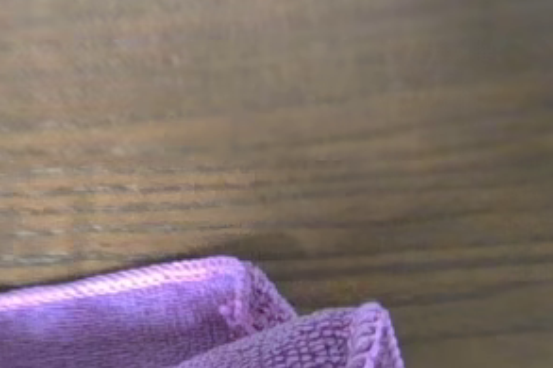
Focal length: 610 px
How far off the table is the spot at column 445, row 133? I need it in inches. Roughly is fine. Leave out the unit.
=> 0
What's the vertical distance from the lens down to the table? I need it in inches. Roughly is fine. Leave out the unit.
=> 6
